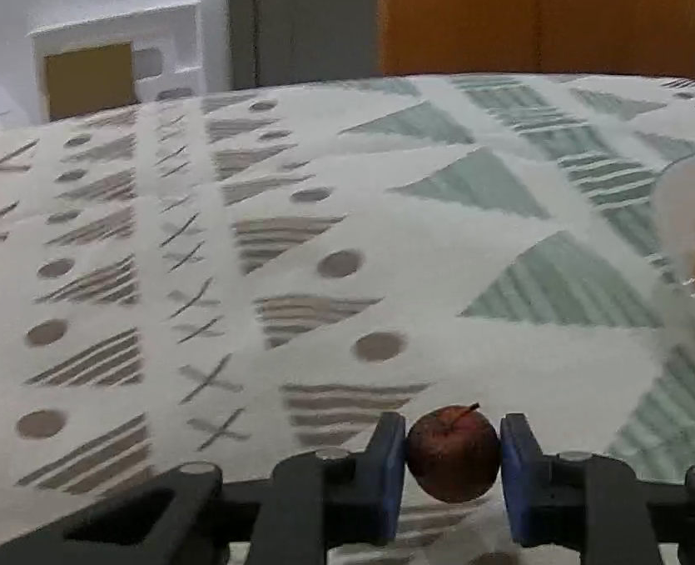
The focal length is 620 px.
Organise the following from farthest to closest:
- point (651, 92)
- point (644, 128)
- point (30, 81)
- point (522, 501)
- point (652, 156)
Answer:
point (30, 81), point (651, 92), point (644, 128), point (652, 156), point (522, 501)

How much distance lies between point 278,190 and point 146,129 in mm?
139

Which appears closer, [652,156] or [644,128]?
[652,156]

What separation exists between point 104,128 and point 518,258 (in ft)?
0.923

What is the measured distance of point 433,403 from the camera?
0.664 feet

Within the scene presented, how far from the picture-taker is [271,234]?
0.883 ft

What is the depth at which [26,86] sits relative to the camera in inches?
56.93

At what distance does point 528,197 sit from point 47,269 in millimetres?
235

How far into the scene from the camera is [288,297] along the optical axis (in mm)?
241

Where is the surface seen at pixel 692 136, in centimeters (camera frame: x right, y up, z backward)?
(23.3, 10.2, -36.8)

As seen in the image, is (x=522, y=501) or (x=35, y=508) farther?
(x=35, y=508)

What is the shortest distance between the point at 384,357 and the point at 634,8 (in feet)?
2.293

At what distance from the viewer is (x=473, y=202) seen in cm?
29.4

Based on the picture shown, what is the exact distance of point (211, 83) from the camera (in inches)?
61.75

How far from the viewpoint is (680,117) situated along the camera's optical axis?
392 millimetres

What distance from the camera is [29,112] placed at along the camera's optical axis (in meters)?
1.466

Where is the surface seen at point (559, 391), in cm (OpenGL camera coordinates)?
(7.3, -3.8, -20.3)

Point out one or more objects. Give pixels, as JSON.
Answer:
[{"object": "stem", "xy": [473, 408]}]
